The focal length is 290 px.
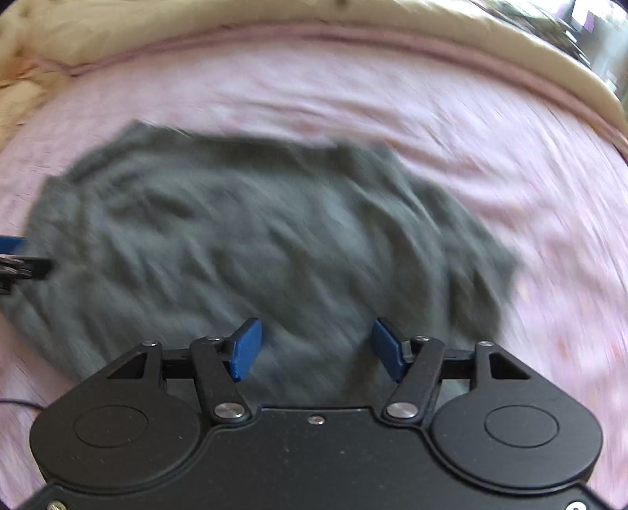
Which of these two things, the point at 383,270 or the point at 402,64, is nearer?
the point at 383,270

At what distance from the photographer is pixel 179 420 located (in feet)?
0.17

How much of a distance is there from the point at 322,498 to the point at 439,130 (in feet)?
1.08

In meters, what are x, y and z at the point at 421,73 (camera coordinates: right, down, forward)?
(0.157, -0.280, 0.360)

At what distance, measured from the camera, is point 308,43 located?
1.349 ft

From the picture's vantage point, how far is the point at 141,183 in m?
0.23

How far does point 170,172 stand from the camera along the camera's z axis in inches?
9.24

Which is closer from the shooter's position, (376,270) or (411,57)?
(376,270)

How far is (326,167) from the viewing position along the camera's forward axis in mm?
237

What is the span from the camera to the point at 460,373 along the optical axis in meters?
0.09

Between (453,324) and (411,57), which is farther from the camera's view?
(411,57)

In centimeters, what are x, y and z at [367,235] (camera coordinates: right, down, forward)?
(3.4, -1.7, 20.4)

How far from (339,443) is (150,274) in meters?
0.18

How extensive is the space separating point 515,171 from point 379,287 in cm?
21.6

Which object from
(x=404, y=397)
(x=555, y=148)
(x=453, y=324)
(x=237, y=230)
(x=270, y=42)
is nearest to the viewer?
(x=404, y=397)

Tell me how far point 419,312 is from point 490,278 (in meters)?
0.06

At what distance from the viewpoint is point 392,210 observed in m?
0.21

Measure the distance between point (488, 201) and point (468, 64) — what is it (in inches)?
15.33

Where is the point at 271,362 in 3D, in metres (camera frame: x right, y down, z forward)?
(-0.027, 0.060, 0.162)

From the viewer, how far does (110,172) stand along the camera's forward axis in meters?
0.23

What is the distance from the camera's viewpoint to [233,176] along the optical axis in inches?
9.15

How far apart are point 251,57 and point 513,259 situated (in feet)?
1.49

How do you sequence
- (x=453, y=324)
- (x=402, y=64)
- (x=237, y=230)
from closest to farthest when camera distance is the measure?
1. (x=453, y=324)
2. (x=237, y=230)
3. (x=402, y=64)
